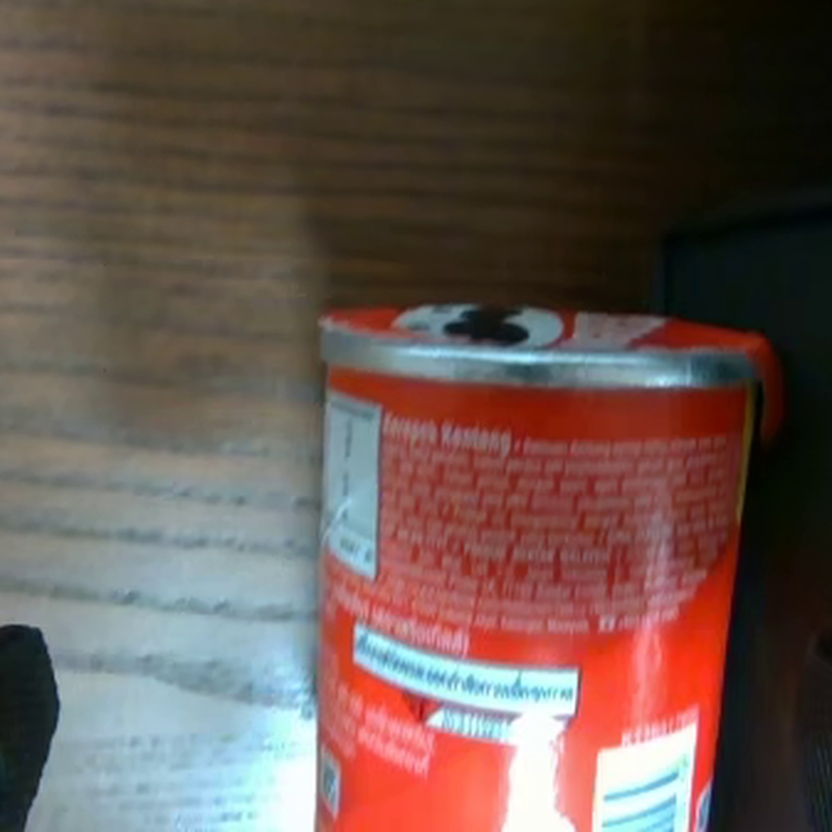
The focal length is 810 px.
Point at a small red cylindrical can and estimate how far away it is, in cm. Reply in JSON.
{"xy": [539, 438], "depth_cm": 9.8}
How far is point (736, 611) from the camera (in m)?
0.13
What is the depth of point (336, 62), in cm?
15.4
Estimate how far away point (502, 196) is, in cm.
16.1
